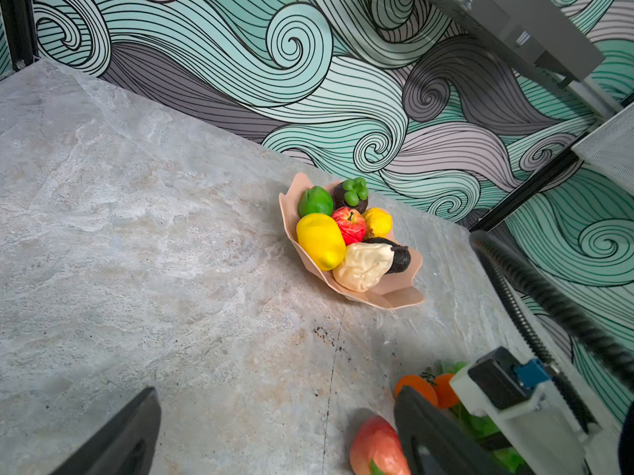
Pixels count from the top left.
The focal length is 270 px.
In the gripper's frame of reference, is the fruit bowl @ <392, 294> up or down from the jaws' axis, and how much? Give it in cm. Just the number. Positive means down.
14.9
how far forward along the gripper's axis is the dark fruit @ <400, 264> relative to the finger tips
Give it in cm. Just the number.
27.5
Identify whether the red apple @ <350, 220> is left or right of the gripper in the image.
right
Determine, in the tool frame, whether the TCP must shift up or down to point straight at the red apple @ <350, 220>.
down
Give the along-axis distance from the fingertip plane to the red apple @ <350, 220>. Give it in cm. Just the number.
32.6
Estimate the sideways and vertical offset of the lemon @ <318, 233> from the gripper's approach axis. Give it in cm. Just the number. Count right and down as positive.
[5.7, 5.6]
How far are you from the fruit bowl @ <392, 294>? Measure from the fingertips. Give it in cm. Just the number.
34.2
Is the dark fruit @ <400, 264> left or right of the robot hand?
right
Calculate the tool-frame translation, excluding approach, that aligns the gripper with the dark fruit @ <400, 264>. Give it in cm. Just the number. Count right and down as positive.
[18.5, 11.3]
